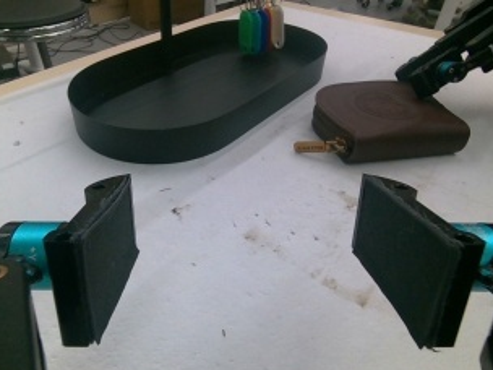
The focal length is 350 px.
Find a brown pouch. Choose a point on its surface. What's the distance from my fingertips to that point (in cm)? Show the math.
Where the fingertips would meet: at (244, 218), depth: about 11.4 cm
Brown pouch: at (385, 125), depth: about 26.2 cm
Ahead = object depth - fingertip depth = 26.2 - 11.4 = 14.8 cm
Right of the fingertips: about 11.8 cm
Down from the fingertips: about -5.9 cm
Straight-line distance = sqrt(ahead^2 + right^2 + down^2) = sqrt(14.8^2 + 11.8^2 + (-5.9)^2) = 19.8 cm
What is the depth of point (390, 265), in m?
0.092
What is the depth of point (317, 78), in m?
0.367
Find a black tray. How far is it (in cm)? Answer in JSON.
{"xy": [174, 96], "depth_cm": 34.6}
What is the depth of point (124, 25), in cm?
254.6
